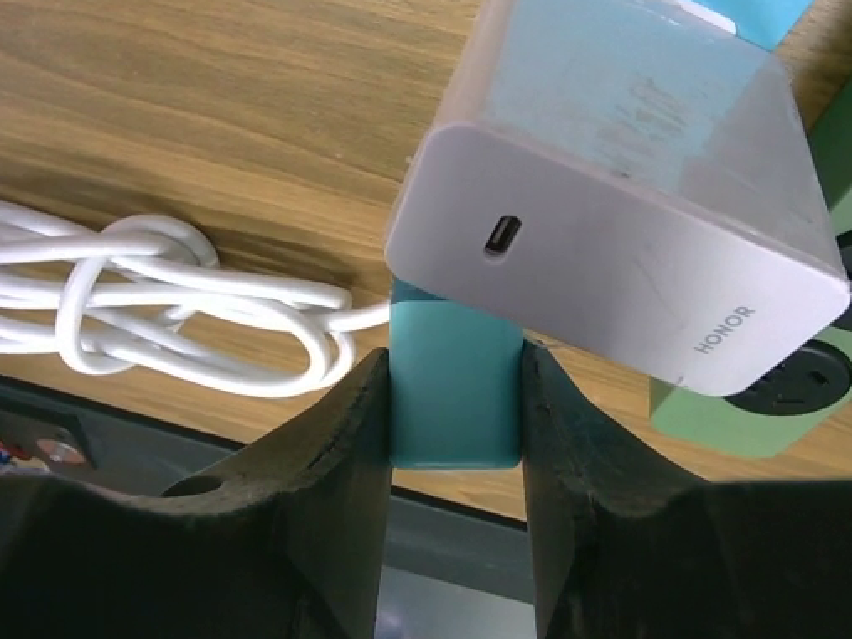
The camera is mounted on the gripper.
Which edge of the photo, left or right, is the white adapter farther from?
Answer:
left
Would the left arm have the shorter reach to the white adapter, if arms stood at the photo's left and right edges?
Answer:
no
